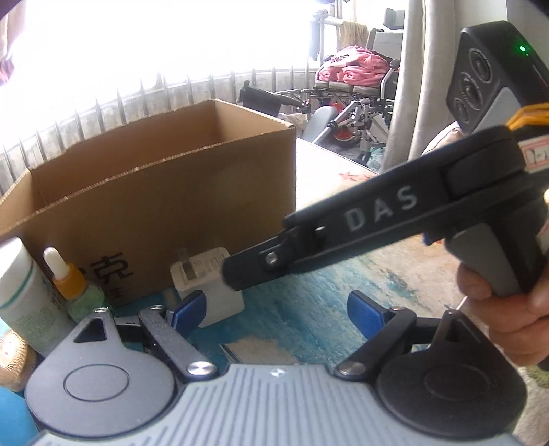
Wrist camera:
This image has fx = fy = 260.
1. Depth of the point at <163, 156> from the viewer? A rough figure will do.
~13 inches
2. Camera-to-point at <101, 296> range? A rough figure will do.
~5 inches
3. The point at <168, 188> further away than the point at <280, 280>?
No
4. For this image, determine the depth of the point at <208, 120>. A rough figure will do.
~13 inches
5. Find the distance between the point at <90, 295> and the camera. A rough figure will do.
~5 inches
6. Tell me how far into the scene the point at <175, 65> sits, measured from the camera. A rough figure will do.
~48 inches
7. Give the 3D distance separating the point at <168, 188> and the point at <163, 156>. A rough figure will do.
~8 inches
